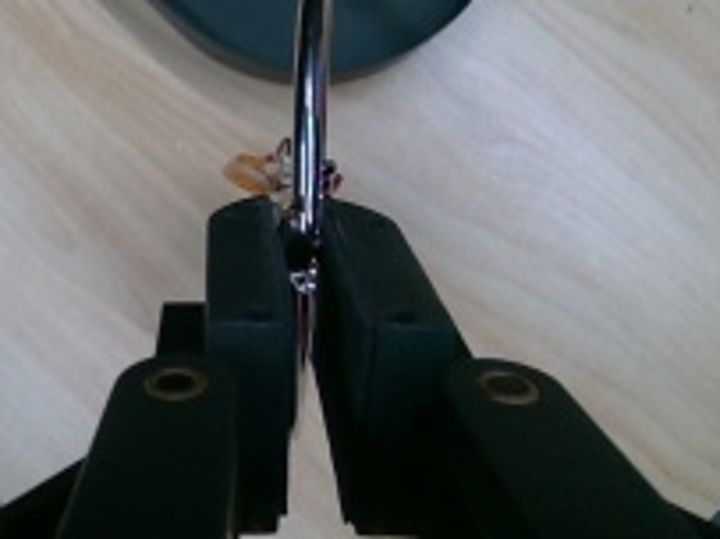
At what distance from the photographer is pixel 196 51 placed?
30.8cm

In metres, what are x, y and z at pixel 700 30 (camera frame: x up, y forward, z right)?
(0.102, 0.349, 0.142)

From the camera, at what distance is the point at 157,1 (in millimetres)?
293

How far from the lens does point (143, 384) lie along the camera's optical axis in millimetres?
72

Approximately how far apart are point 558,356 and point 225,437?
295 mm

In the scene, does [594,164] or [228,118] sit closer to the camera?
[228,118]

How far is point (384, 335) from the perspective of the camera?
0.081 metres

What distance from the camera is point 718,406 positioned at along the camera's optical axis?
0.360 metres

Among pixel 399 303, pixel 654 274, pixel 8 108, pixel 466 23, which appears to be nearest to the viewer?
pixel 399 303

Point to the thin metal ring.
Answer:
(306, 79)

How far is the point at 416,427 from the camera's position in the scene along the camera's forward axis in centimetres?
8.4

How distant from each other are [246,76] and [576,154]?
0.467 feet

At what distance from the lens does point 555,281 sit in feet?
1.124

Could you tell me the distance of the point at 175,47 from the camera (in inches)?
12.05

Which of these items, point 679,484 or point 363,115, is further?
point 679,484

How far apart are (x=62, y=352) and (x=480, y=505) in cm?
27.1

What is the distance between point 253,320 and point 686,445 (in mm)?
321

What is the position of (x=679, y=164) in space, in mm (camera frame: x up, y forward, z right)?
(45, 350, 133)
